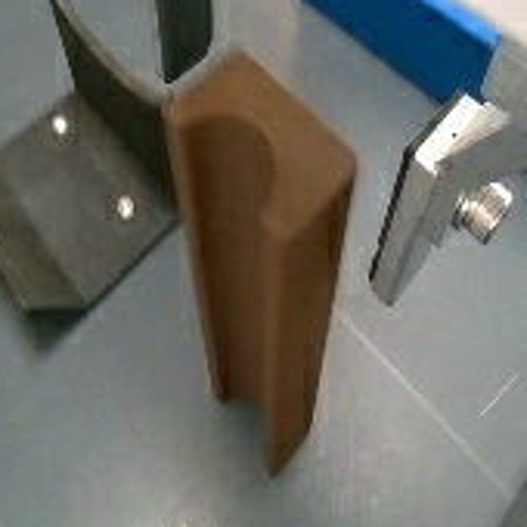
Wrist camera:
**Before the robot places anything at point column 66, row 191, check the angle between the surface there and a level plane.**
0 degrees

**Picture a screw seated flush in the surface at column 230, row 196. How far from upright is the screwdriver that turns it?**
88 degrees

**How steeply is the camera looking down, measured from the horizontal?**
57 degrees

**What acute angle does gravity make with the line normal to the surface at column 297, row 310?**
89 degrees

